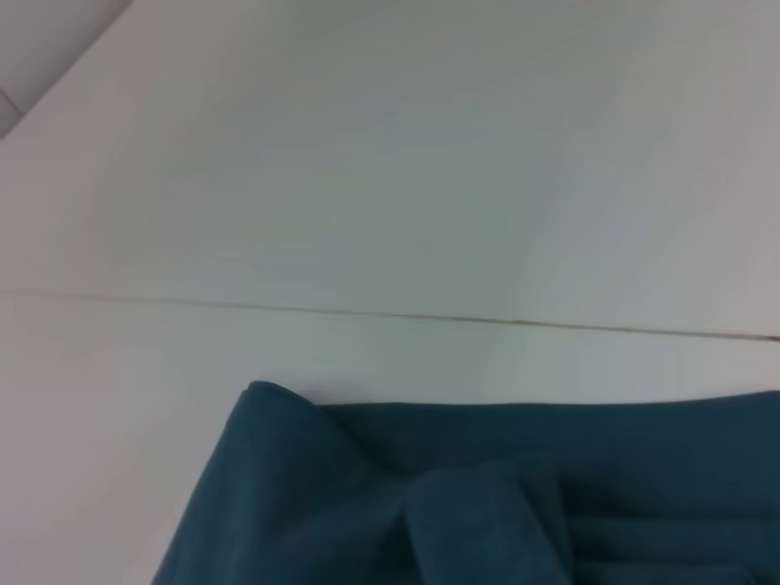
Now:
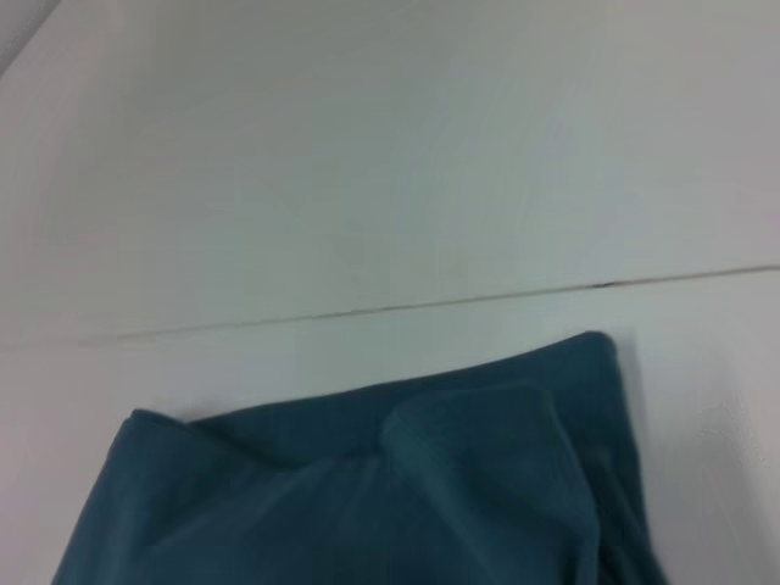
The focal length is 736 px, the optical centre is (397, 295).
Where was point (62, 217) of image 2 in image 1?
[184, 170]
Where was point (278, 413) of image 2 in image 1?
[410, 416]
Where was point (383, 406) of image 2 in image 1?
[529, 430]
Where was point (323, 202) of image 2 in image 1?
[466, 198]
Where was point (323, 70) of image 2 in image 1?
[470, 56]
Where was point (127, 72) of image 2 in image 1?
[256, 30]
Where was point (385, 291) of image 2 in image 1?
[534, 305]
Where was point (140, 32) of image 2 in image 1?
out of view
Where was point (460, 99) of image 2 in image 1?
[625, 108]
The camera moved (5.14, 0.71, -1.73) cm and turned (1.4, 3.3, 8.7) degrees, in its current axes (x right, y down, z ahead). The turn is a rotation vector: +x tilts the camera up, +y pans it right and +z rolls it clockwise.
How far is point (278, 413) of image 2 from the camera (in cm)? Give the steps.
In image 1: (410, 416)
Lens distortion: small
Without the rotation = (410, 416) rotated by (-1.4, -3.3, -8.7) degrees = (387, 434)
Disparity in x = 387 − 278 = 109 px
Pixels from centre = 387 − 397 = -10 px
Depth = (focal length × move right − pixels from centre × move ahead) / disparity = (736 × 5.14 − (-10) × (-1.73)) / 109 = (3783.04 − 17.3) / 109 = 3765.74 / 109 = 34.5 cm
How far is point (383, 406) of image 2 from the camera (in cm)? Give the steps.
In image 1: (529, 430)
Lens distortion: small
Without the rotation = (529, 430) rotated by (-1.4, -3.3, -8.7) degrees = (506, 429)
Disparity in x = 506 − 383 = 123 px
Pixels from centre = 506 − 397 = 109 px
Depth = (focal length × move right − pixels from centre × move ahead) / disparity = (736 × 5.14 − 109 × (-1.73)) / 123 = (3783.04 − (-188.57)) / 123 = 3971.61 / 123 = 32.3 cm
